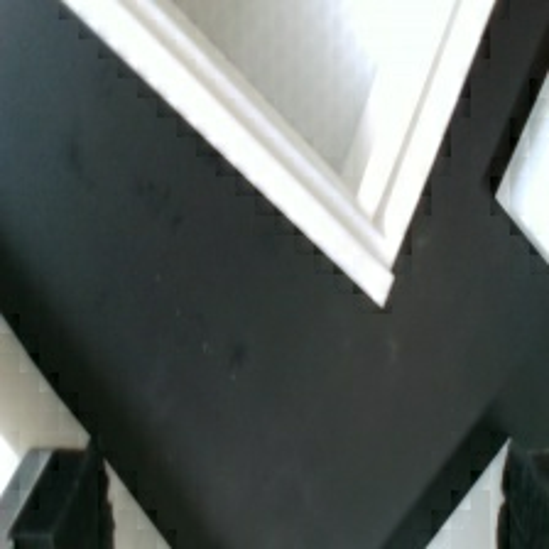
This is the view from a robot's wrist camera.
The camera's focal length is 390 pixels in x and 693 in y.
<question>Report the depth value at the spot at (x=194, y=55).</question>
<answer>I'd say 10.1 cm.</answer>
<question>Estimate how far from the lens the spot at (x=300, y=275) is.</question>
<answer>Roughly 17.7 cm.</answer>
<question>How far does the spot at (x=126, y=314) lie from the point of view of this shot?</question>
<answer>17.1 cm from the camera.</answer>
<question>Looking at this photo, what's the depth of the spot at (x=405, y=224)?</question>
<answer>About 11.7 cm from the camera.</answer>
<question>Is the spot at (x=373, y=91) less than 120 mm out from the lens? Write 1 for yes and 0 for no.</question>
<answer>0</answer>
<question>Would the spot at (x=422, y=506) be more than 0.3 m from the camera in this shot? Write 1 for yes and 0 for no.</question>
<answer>0</answer>
